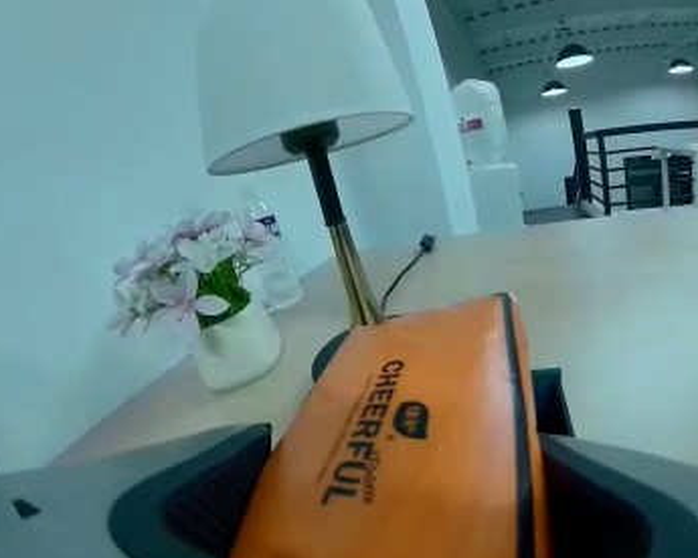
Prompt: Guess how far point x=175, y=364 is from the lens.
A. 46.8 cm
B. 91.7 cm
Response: A

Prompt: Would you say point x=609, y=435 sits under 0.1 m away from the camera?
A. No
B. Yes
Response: A

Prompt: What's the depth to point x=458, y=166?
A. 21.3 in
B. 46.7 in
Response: B

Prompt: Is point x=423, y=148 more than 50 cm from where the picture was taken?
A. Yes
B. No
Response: A

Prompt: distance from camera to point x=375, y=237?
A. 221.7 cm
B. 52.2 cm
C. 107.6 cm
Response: C

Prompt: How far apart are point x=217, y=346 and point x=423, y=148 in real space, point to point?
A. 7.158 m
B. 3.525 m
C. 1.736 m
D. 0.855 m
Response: D

